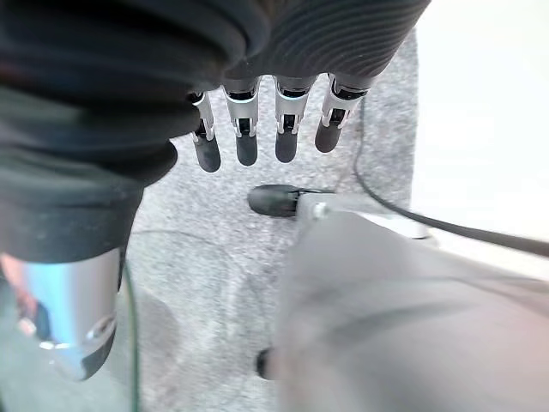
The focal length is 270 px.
(1) Estimate how far from the lens the surface at (308,57) is. Round it. Answer in a sentence.
Solution: Relative to the camera, the surface at (308,57) sits at a depth of 8 cm.
(2) How far do you reckon the surface at (308,57) is from the surface at (220,273)? Round it. Answer in a sentence.
Solution: The real-world distance between the surface at (308,57) and the surface at (220,273) is approximately 57 cm.
(3) What depth does the camera see the surface at (397,395) at? Round it. Answer in a sentence.
Solution: Looking through the camera, the surface at (397,395) is about 11 cm away.
(4) How far apart, point to point, are the surface at (416,395) and the surface at (240,205)? Round it. Answer in a sentence.
Solution: As the crow flies, the surface at (416,395) to the surface at (240,205) is 52 cm.
(5) Pick the nearer of the surface at (416,395) and the surface at (253,354). Answer in a sentence.
Solution: Checking the surface at (416,395) against the surface at (253,354), the one with less depth is the surface at (416,395).
(6) Give the 3D distance separating the surface at (44,121) and the surface at (253,354). Round it. Answer in a sentence.
Solution: Measured in 3D, the distance from the surface at (44,121) to the surface at (253,354) is 68 cm.
